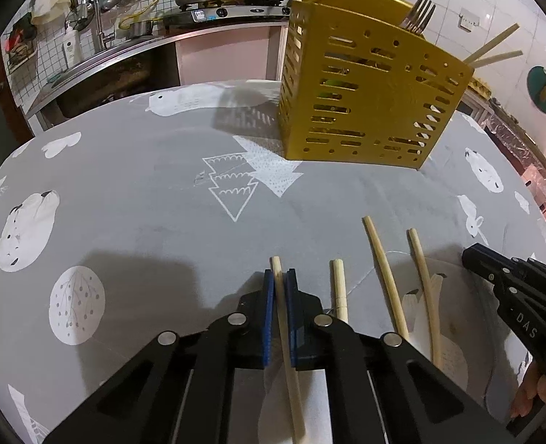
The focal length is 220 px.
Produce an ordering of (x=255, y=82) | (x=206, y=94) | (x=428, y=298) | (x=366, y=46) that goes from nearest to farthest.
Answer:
1. (x=366, y=46)
2. (x=428, y=298)
3. (x=206, y=94)
4. (x=255, y=82)

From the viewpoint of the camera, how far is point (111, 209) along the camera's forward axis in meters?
0.14

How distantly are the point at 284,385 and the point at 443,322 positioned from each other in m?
0.12

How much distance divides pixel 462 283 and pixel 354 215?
11.2 cm

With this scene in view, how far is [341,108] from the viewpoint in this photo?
143mm

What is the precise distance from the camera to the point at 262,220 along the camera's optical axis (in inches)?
5.72

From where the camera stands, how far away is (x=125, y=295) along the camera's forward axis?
0.358 ft

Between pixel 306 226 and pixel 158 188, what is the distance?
0.11 m

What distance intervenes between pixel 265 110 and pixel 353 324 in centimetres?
21.2

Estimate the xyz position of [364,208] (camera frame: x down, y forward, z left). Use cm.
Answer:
(-1.0, 15.9, -6.9)

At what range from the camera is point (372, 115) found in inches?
5.79

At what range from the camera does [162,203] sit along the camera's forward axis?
0.15 m

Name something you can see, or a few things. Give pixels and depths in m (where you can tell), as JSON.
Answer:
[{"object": "fork", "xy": [417, 14]}, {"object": "yellow slotted utensil holder", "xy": [366, 106], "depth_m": 0.140}]

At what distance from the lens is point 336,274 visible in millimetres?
128

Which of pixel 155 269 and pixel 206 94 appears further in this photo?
pixel 206 94

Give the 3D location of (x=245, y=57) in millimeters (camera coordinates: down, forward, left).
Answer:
(-827, 904, 146)

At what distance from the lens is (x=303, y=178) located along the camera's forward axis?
0.557ft

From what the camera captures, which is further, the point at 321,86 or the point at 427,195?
the point at 427,195
